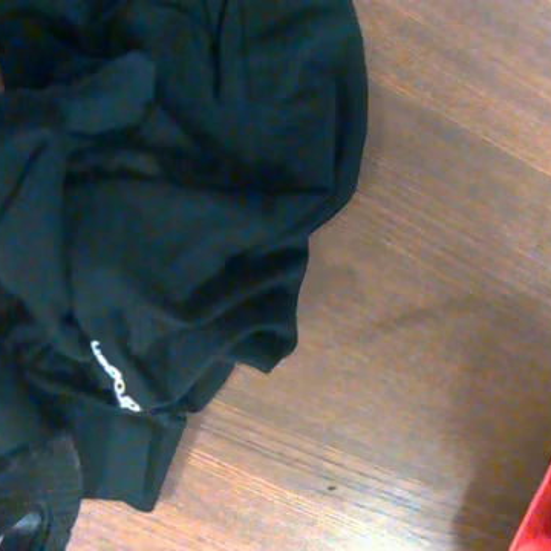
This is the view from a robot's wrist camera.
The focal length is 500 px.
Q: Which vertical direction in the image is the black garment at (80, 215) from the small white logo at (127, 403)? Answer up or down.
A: up
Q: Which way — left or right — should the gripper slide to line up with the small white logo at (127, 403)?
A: left
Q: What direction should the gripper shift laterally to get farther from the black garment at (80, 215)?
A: right
